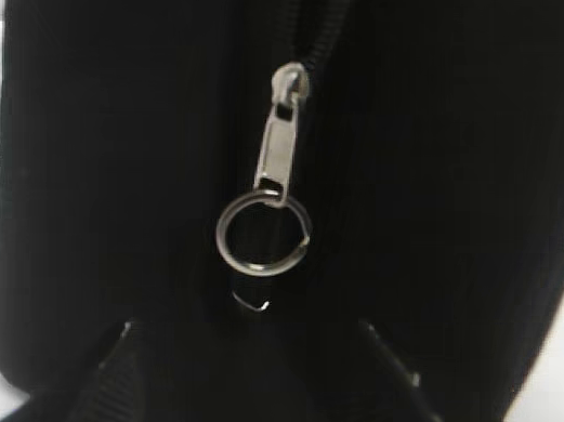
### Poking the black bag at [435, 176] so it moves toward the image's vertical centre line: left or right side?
Right

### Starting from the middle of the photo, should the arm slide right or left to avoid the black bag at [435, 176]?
Left

